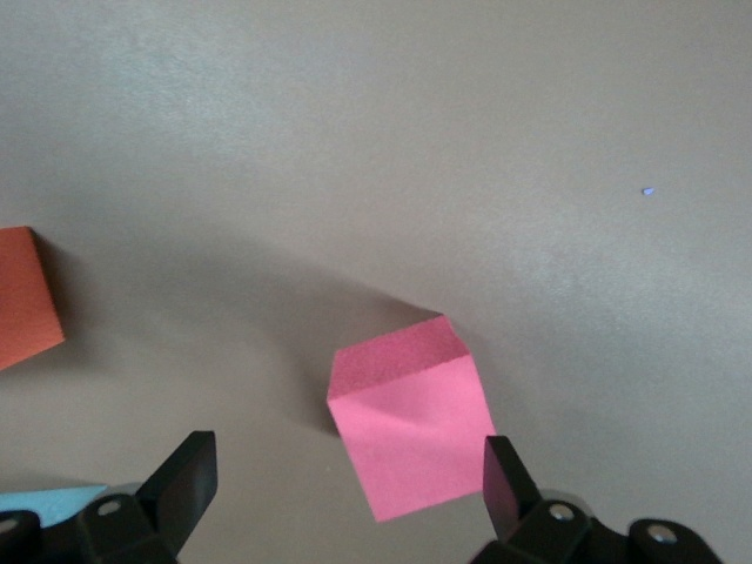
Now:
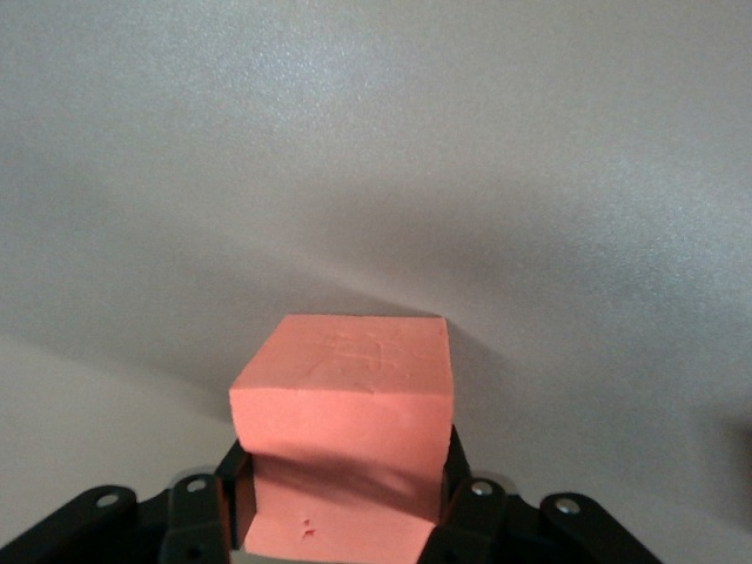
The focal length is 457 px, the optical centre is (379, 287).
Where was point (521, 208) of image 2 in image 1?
[77, 151]
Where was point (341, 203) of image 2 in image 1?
out of view
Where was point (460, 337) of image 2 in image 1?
[48, 256]
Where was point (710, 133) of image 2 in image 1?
[204, 97]
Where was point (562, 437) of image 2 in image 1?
[145, 343]
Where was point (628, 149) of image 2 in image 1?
[148, 108]
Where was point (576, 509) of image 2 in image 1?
on the gripper
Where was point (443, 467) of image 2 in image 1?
on the gripper
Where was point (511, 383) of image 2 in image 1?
[96, 296]
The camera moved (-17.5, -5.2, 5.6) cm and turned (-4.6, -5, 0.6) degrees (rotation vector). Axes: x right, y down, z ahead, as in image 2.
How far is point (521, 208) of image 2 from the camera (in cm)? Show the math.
Match in image 1: (77, 151)
Lens distortion: small
Corrected for the turn = (77, 151) rotated by (4.6, 5, -0.6) degrees = (123, 121)
Shift in x = 123 - 521 = -398 px
Pixels from centre = 123 - 379 = -256 px
Depth = (focal length × move right - pixels from centre × move ahead) / shift = (457 × (-17.5) - (-256) × 5.6) / (-398) = (-7997.5 - (-1433.6)) / (-398) = -6563.9 / (-398) = 16.5 cm
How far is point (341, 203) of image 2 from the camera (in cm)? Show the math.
Match in image 1: out of view, so can't triangulate
Estimated depth ≈ 16.7 cm
